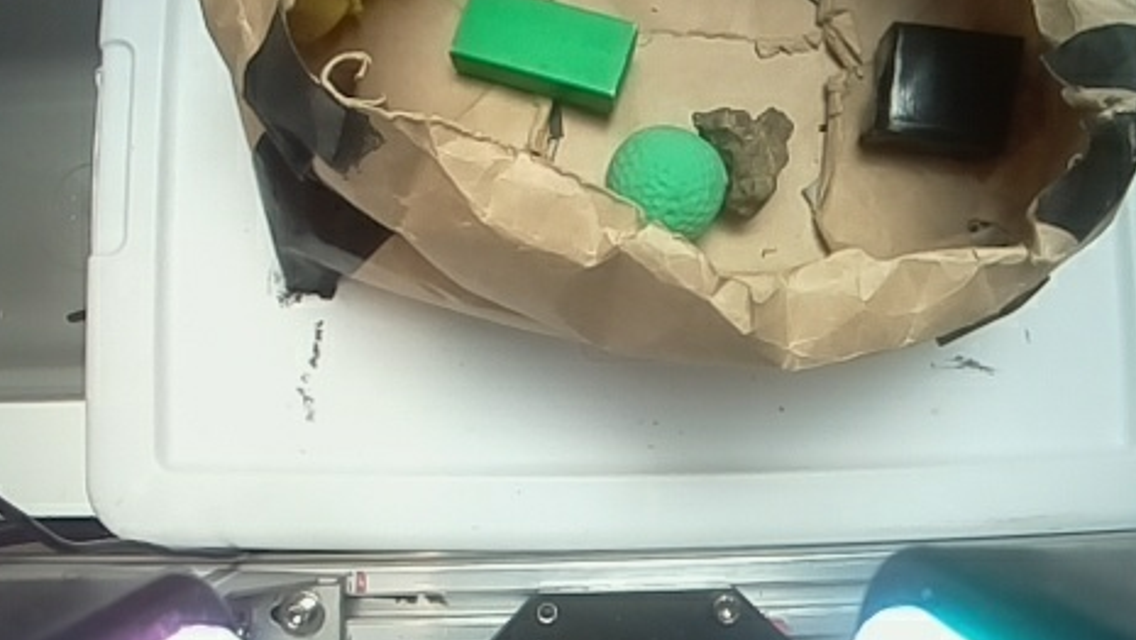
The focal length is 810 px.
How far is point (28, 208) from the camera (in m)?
0.318
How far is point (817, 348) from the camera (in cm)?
19.3
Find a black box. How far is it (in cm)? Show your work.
Location: (944, 84)
Opposite edges: (873, 84), (1013, 104)
Size in the image = √((1013 - 873)² + (104 - 84)²) = 141 px
Real size ≈ 4.8 cm
Distance from the camera = focal length × real size / size in the image = 810 × 4.8 / 141 = 27.6 cm
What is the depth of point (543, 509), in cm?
28.7
